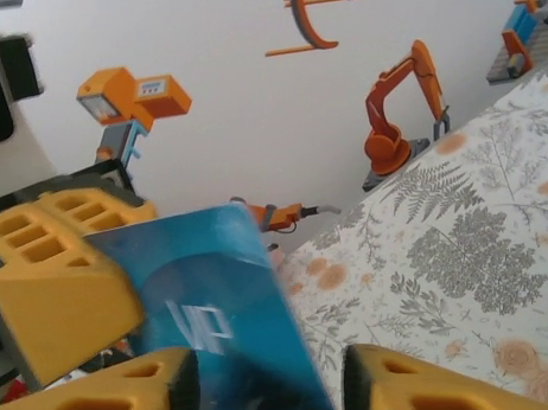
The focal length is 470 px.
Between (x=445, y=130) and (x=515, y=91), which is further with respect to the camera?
(x=445, y=130)

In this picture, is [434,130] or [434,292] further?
[434,130]

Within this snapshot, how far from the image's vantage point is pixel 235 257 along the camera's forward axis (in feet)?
0.27

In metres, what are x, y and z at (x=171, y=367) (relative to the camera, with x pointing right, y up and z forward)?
(-0.018, -0.028, 0.080)

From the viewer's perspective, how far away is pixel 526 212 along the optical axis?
45.5 centimetres

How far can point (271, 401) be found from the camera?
91mm

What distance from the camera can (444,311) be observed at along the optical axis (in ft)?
1.42

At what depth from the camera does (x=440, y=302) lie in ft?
1.44

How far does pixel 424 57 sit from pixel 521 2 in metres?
0.16

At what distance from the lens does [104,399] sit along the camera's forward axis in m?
0.07

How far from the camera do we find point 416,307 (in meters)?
0.45

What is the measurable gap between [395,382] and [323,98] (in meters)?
0.63

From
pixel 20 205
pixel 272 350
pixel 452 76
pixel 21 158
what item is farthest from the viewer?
pixel 452 76

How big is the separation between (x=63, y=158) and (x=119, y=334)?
580 mm

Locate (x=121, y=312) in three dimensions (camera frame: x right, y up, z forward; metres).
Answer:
(-0.039, -0.027, 0.118)

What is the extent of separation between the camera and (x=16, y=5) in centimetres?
55.6

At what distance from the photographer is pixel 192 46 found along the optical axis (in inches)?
24.08

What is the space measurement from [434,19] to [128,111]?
44.5cm

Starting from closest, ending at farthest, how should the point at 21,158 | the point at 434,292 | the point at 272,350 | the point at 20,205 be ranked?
the point at 272,350, the point at 20,205, the point at 21,158, the point at 434,292

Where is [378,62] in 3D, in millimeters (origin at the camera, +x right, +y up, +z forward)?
(150, 204, 664)

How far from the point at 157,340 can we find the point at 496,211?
0.45 metres

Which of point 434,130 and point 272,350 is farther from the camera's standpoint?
point 434,130

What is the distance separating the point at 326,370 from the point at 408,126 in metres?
0.41
